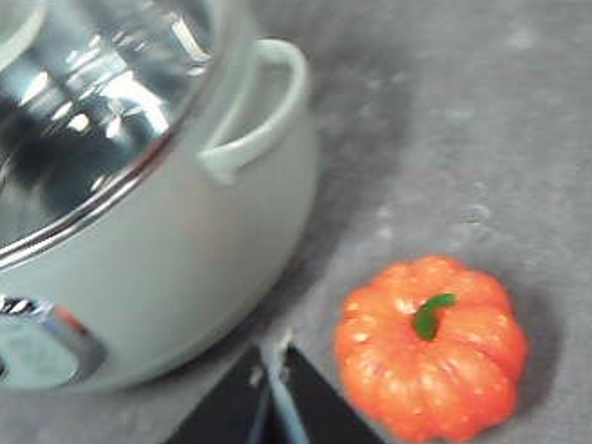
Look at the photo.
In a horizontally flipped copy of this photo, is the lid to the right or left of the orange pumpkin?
right
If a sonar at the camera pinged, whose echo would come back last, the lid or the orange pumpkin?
the lid
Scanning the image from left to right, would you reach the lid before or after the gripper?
before
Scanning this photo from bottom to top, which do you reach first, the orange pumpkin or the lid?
the orange pumpkin
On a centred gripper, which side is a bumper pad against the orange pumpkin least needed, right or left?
left
